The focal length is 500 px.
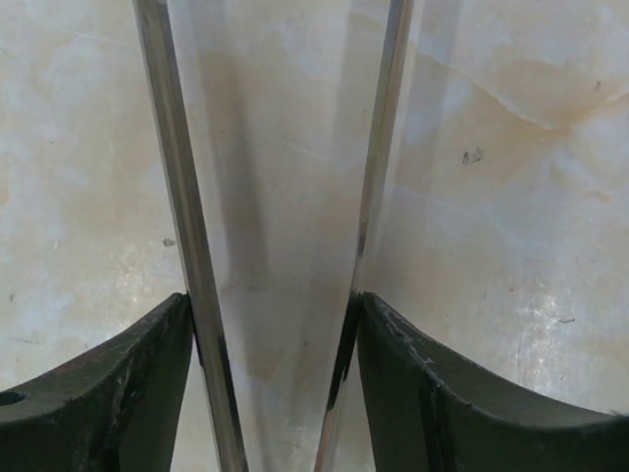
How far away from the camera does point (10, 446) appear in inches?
1.89

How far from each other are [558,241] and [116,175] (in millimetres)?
143

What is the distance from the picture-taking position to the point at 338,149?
0.16 meters

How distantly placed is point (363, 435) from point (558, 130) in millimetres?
111

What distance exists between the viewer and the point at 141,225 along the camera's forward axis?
166mm

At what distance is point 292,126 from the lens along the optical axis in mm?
159

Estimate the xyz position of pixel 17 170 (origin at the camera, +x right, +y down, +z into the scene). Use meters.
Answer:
(-0.106, -0.024, 0.171)

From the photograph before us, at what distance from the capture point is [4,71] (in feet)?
0.56

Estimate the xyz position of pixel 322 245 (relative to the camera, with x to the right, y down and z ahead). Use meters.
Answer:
(0.002, 0.003, 0.159)

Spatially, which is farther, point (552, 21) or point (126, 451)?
point (552, 21)

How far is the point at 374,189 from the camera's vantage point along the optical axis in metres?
0.16

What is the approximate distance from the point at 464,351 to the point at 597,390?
0.04 metres

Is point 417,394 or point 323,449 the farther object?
point 323,449

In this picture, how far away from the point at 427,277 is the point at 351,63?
2.81 inches

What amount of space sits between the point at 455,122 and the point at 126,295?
12.2cm

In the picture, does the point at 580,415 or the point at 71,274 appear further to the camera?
the point at 71,274

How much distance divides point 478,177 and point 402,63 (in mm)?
42

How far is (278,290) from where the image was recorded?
0.529 feet

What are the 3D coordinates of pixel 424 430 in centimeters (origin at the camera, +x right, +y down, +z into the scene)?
(1.8, 3.2, 8.3)

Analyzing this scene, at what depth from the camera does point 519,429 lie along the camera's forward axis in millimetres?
52

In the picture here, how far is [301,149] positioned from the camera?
0.16 m
